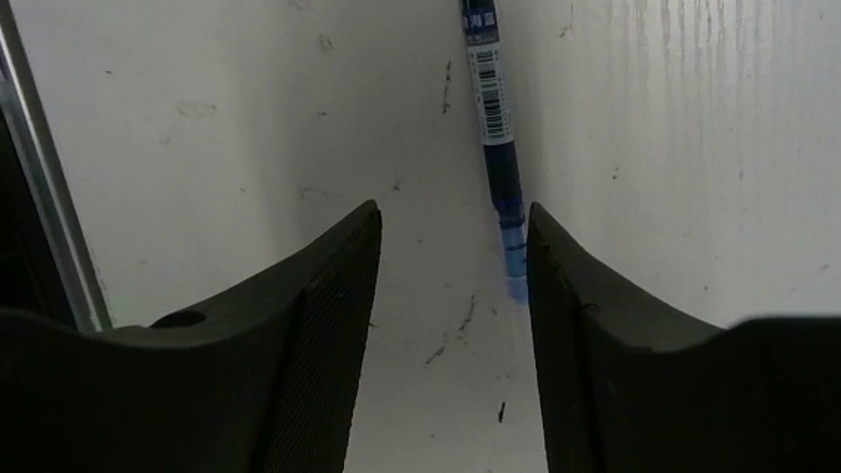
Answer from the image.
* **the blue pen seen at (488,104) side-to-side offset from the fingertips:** 0.010 metres to the right
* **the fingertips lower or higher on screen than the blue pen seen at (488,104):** lower
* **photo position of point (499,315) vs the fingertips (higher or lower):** lower
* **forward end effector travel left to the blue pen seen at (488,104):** 0.040 metres
